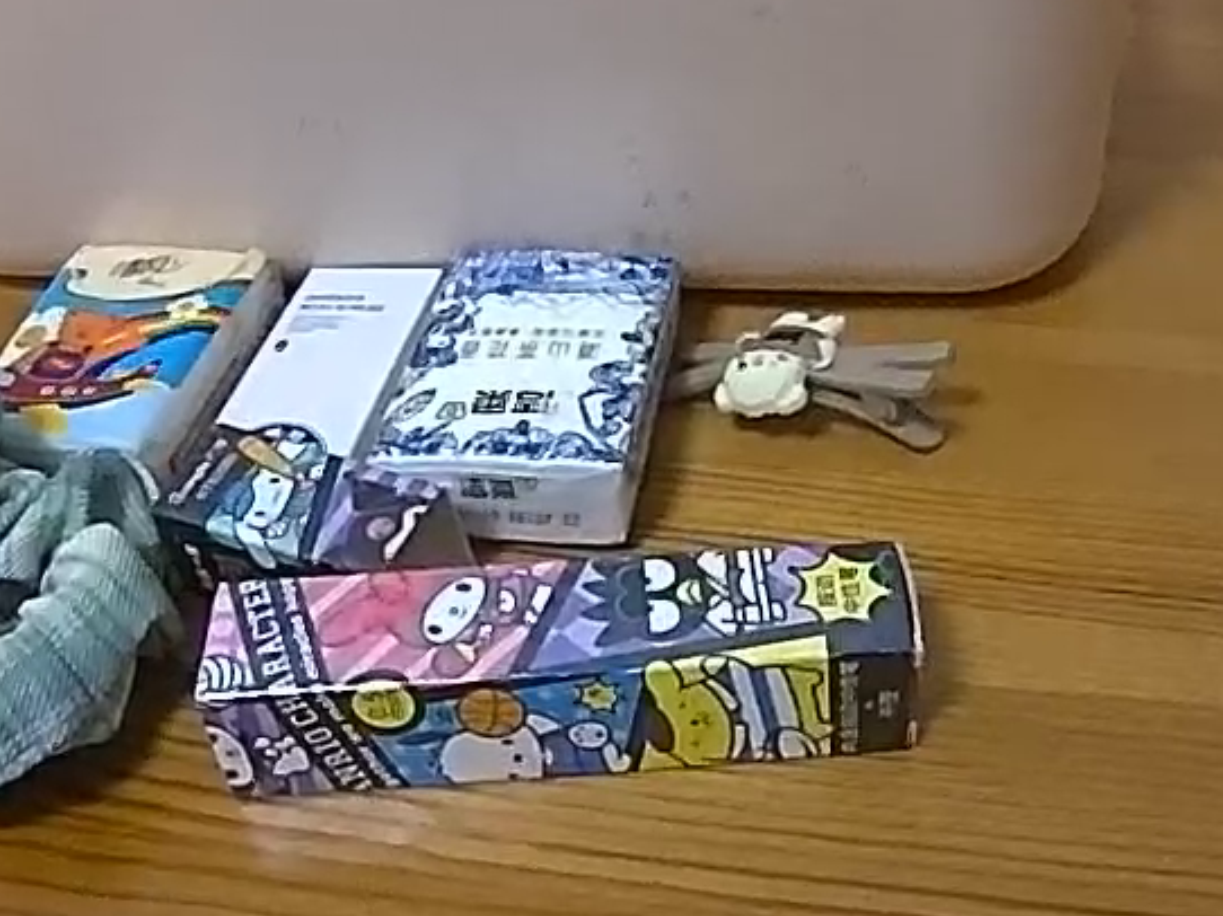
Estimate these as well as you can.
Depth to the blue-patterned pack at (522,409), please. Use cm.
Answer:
30.0 cm
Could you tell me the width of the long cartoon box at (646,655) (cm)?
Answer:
3.5 cm
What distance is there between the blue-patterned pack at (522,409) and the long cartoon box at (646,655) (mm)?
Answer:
64 mm
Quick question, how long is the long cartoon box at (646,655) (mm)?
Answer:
113 mm
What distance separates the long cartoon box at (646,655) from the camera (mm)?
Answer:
257 mm
